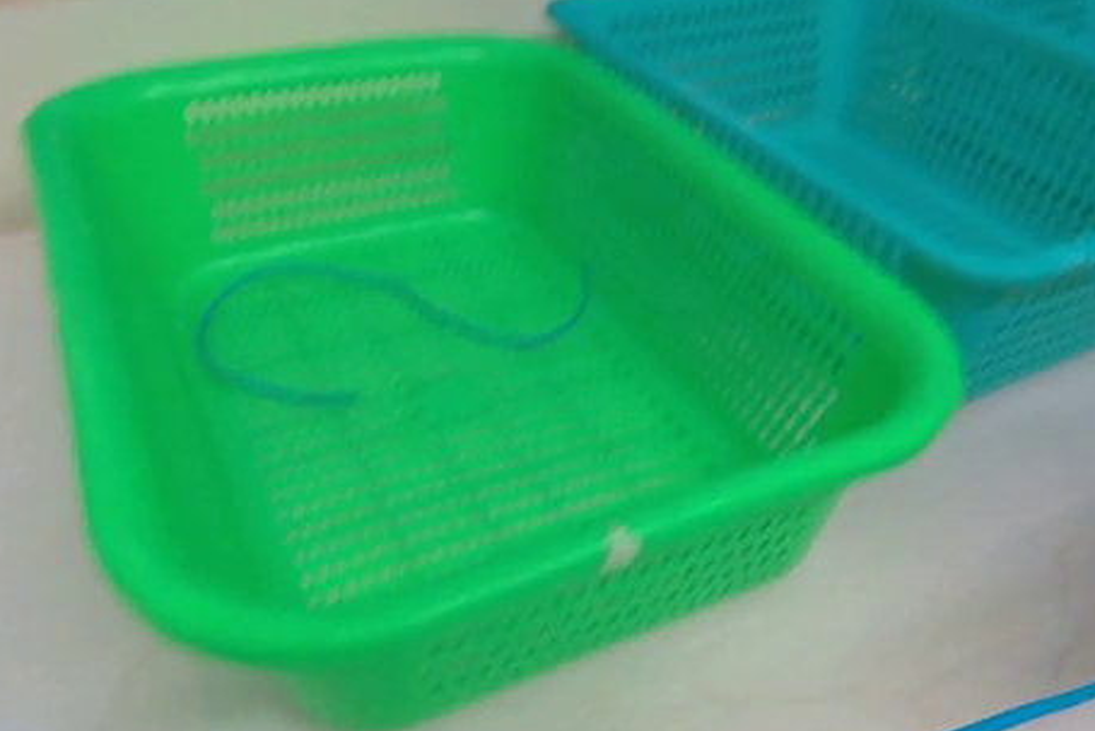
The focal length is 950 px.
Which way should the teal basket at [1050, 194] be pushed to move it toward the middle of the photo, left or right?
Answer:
left
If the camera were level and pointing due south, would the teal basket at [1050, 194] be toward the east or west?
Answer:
west
